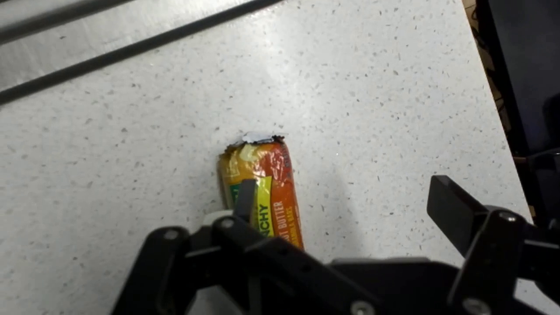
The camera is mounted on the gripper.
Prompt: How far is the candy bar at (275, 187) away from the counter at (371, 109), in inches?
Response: Somewhere around 3.6 inches.

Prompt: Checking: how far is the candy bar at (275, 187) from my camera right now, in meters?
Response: Roughly 0.188 meters from the viewpoint.

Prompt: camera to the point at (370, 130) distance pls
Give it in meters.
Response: It's 0.223 meters away.

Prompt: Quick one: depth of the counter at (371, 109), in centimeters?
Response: It's 22.3 centimeters away.

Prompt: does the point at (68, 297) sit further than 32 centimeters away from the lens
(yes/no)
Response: no

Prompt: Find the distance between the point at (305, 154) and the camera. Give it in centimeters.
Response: I'd say 21.2 centimeters.

